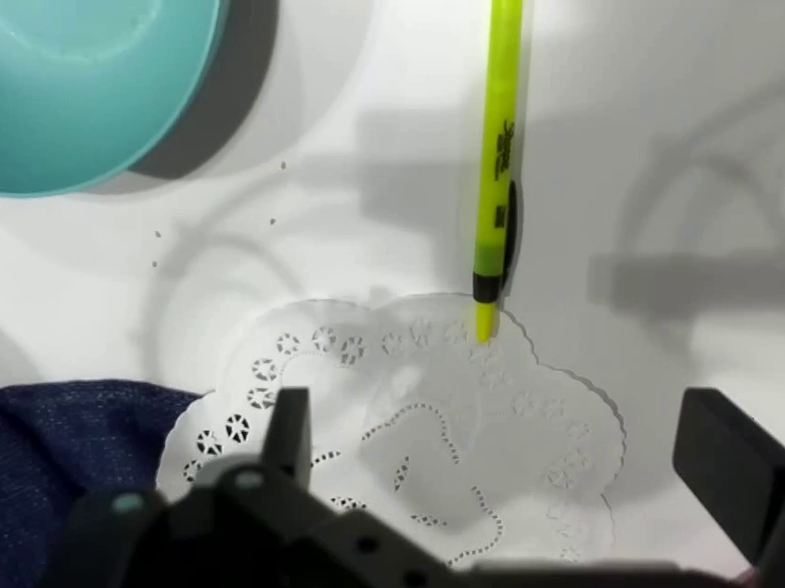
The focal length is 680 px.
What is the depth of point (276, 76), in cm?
28.1
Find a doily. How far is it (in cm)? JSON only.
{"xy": [428, 444], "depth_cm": 35.5}
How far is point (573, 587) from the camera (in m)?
0.09
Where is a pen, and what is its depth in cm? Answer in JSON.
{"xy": [498, 167], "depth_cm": 28.6}
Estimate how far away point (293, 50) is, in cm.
27.6
